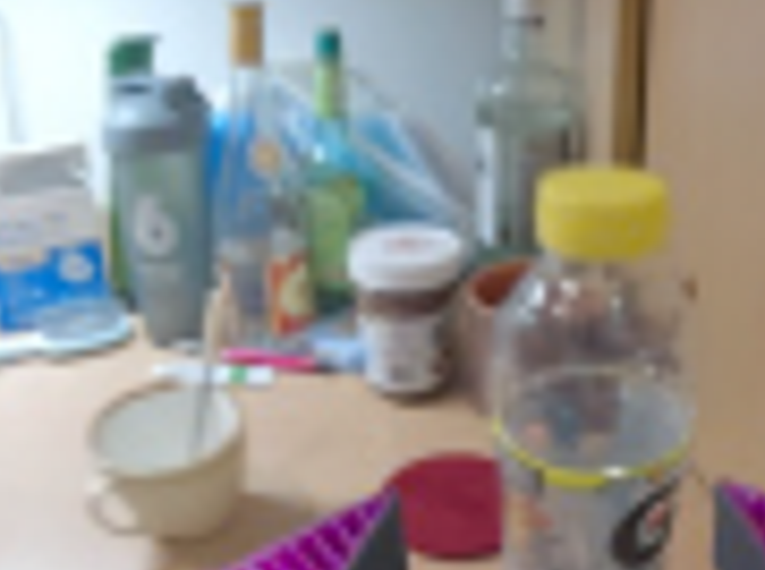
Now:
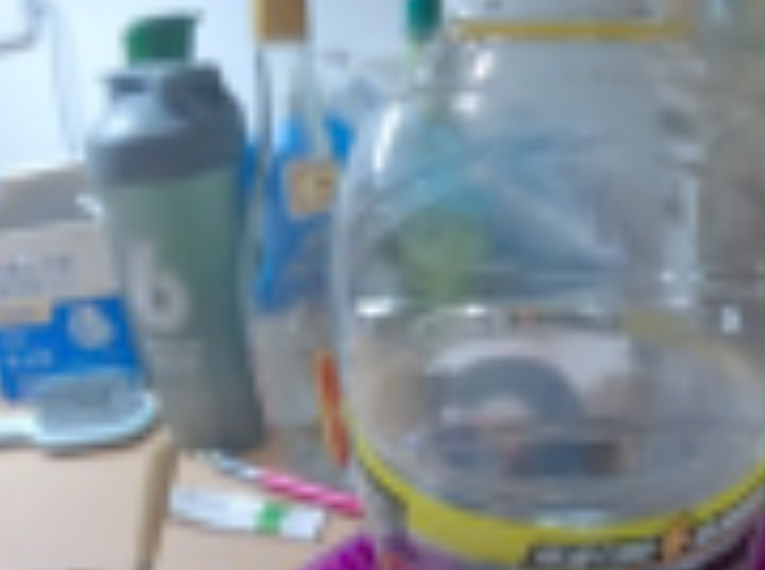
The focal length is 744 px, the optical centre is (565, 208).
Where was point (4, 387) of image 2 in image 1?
[2, 320]
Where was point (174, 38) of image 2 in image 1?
[142, 52]
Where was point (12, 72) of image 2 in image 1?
out of view
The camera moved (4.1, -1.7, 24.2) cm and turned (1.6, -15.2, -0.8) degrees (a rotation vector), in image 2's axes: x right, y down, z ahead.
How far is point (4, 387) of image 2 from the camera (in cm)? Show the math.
Same point in image 1: (2, 320)
Lens distortion: too large to triangulate
Estimated depth ≈ 41.3 cm
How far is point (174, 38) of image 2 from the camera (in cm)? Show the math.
Same point in image 1: (142, 52)
Lens distortion: too large to triangulate
Estimated depth ≈ 42.4 cm
